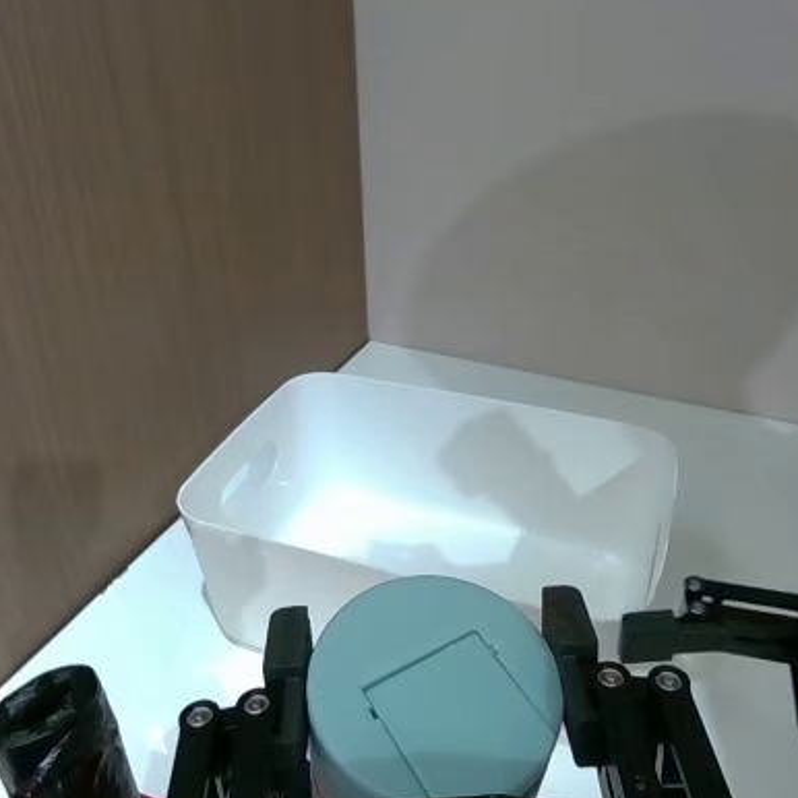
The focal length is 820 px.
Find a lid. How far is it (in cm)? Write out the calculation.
Pixel: (433, 693)
Opposite edges: (308, 705), (556, 676)
Size in the image = sqrt((556 - 308)^2 + (705 - 676)^2) = 250 px
True size: about 5.1 cm
Depth = focal length * true size / size in the image = 820 * 5.1 / 250 = 16.7 cm
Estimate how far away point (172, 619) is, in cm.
59.0
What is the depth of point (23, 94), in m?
0.473
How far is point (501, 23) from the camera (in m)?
0.736
